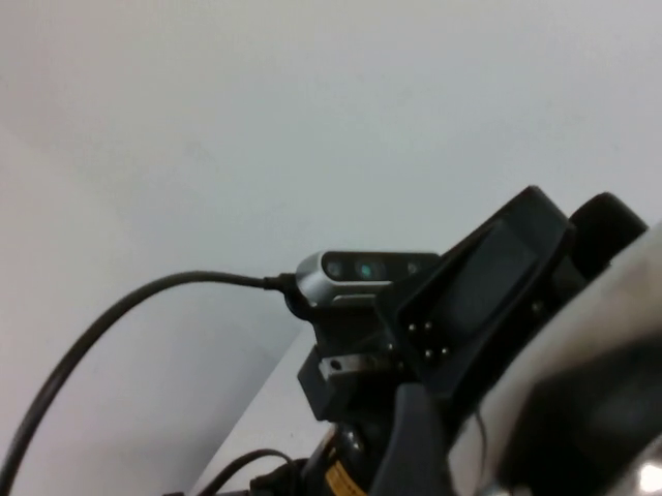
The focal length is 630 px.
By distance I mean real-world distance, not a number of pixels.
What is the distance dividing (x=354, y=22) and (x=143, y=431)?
1.995 ft

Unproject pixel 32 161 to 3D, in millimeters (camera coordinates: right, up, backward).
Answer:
(-327, 110, -698)

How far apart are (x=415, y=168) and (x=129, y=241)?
34.9 cm

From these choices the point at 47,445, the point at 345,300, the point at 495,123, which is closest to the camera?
the point at 345,300

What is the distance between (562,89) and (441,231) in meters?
0.253

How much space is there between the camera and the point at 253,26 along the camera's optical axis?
2.089ft

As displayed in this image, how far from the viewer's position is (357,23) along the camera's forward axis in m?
0.608

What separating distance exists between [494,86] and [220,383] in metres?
0.532

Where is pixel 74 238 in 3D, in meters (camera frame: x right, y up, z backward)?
(-0.300, 0.028, -0.747)

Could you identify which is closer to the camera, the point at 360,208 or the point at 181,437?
the point at 360,208

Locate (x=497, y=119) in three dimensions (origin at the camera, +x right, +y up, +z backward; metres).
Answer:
(0.155, 0.132, -0.582)

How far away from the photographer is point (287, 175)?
724mm

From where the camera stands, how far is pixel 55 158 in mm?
699

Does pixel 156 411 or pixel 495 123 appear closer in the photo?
pixel 495 123

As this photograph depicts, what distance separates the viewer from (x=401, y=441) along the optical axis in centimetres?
9.1

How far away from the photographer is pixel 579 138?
0.542 m

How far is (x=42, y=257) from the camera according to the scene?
0.753 meters

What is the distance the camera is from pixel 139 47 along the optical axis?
64.4 cm

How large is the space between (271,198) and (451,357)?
56.0 cm

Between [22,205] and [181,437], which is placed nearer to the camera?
[22,205]

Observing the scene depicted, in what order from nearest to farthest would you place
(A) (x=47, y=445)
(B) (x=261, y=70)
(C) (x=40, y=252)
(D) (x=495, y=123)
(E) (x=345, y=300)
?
(E) (x=345, y=300), (D) (x=495, y=123), (B) (x=261, y=70), (C) (x=40, y=252), (A) (x=47, y=445)

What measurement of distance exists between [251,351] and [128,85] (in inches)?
14.63

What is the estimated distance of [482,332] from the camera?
18.9cm
